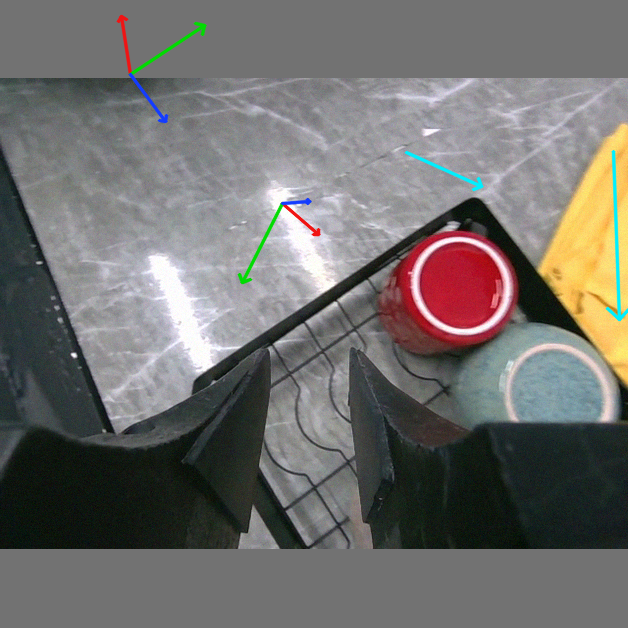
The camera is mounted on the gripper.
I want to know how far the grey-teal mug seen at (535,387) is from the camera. Around 25.4 cm
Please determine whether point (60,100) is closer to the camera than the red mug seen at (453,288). No
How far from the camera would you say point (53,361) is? Around 36.7 cm
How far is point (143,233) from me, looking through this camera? Around 39.3 cm
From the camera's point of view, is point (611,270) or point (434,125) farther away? Point (434,125)
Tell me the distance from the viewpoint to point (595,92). Around 41.9 cm
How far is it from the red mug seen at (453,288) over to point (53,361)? Around 36.9 cm
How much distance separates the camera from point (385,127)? Around 41.3 cm
